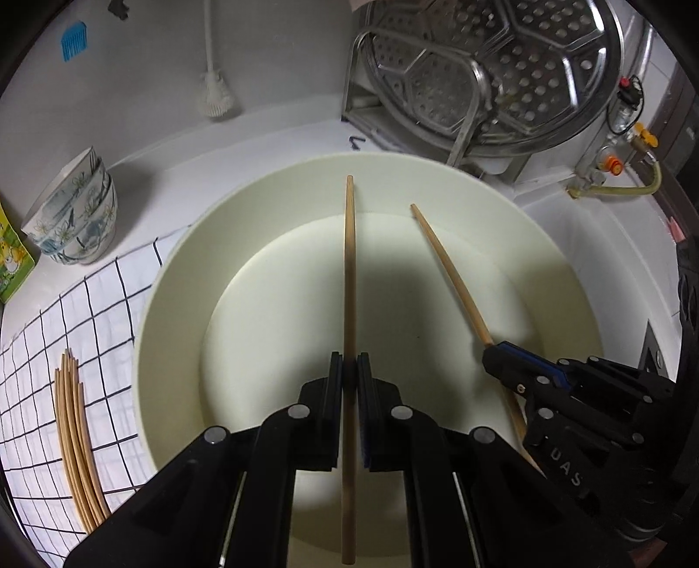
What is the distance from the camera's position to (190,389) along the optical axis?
13.2cm

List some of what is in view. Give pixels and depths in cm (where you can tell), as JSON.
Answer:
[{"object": "white counter", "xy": [280, 144], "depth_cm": 31.2}, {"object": "wide cream basin", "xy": [546, 245], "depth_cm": 17.0}, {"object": "steel rack", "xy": [463, 127], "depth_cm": 20.0}, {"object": "white brush", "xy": [216, 94], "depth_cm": 22.7}, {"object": "perforated steamer tray", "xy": [494, 57]}, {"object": "checked cloth", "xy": [109, 315]}]

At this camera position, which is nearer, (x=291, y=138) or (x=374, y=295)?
(x=374, y=295)

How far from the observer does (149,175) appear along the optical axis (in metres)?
0.26

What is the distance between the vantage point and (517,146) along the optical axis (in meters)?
0.18

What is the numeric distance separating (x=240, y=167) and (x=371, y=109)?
0.740 feet

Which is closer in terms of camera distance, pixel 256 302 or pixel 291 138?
pixel 256 302

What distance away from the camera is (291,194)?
18.0 cm

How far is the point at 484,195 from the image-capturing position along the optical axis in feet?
0.62

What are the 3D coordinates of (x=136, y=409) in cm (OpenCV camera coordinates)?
(-9.4, 5.2, 8.2)

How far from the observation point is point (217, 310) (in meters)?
0.17

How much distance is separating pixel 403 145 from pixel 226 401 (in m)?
0.33

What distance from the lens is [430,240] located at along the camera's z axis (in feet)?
0.70

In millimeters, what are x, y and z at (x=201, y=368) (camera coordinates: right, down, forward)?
(-95, 48, 148)

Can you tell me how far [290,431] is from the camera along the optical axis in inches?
2.63

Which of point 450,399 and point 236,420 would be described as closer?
point 236,420

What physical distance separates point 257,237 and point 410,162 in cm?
13.0

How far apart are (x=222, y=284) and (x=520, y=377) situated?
0.643 ft
